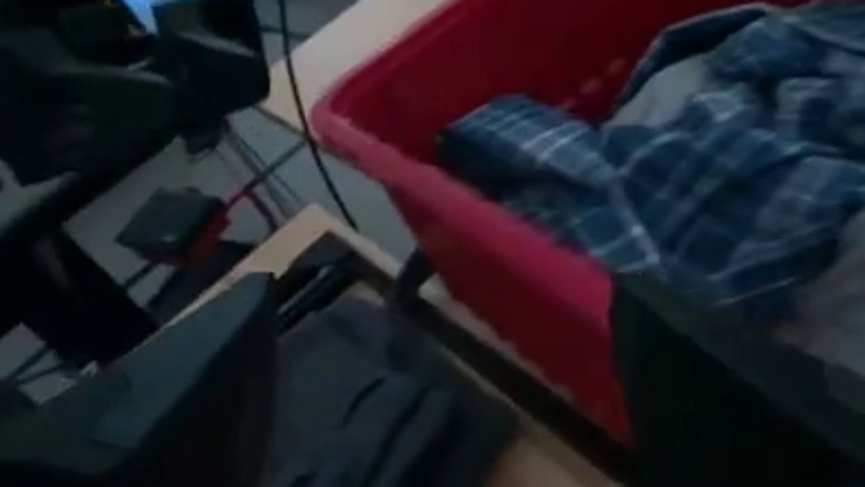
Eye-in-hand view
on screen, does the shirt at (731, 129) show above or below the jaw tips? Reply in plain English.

The shirt at (731, 129) appears above the jaw tips in the picture.

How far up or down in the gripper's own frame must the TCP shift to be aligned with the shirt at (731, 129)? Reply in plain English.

The up/down move of the end effector in its own frame that lines it up with the shirt at (731, 129) is 65 mm down.

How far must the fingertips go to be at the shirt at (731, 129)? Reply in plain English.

The Euclidean distance from the gripper fingertips to the shirt at (731, 129) is 372 mm.

